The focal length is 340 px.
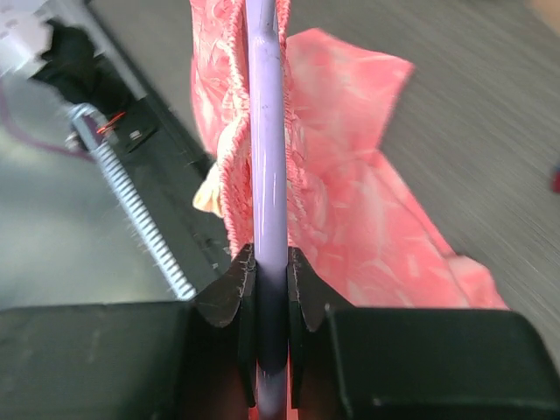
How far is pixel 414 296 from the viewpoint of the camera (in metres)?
0.371

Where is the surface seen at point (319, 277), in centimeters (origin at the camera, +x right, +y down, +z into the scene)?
(1.1, 2.0, 10.0)

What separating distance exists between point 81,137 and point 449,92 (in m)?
0.576

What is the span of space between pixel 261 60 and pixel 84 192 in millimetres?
545

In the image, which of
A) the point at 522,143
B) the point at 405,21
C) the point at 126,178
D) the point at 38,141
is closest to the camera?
the point at 522,143

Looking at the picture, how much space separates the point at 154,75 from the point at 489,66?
1.606 ft

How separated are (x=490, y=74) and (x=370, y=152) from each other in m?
0.172

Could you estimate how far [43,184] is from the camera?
59.5cm

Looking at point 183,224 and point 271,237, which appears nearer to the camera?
point 271,237

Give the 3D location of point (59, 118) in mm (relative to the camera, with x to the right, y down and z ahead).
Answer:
(-397, -163, 609)

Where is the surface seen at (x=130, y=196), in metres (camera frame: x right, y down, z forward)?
(-0.235, -0.021, 0.533)

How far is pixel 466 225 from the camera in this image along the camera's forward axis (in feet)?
1.284

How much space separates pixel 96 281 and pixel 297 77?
42.6 cm

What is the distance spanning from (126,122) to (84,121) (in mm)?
94

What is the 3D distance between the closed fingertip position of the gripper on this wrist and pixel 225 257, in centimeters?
33.4

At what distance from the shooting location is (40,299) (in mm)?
552

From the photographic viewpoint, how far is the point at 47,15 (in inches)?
26.19

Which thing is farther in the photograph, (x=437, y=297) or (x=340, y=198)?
(x=340, y=198)

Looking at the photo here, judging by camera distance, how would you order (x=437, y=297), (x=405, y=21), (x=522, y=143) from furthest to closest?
(x=405, y=21) > (x=522, y=143) > (x=437, y=297)

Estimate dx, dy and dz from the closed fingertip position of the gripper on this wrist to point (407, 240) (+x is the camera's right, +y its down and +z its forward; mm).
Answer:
(143, 16, 231)

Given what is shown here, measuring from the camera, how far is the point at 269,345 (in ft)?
0.366

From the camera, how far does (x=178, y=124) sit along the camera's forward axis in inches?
21.13

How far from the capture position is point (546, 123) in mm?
384

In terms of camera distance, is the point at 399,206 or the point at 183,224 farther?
the point at 183,224

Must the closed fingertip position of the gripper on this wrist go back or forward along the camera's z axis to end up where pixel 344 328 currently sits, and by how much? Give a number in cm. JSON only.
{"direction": "back", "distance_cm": 11.6}

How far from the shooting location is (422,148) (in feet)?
1.377

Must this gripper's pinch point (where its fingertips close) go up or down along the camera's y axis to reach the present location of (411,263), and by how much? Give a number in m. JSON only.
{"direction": "down", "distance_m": 0.041}
